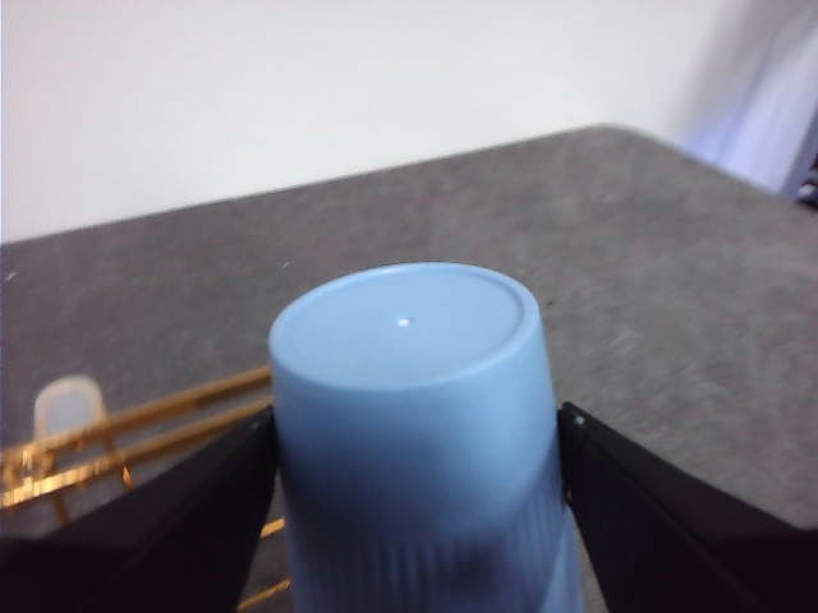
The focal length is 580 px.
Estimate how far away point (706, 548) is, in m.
0.077
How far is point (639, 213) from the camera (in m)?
0.639
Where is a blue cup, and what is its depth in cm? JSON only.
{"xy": [416, 411], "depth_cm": 9.7}
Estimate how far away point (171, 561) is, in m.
0.085
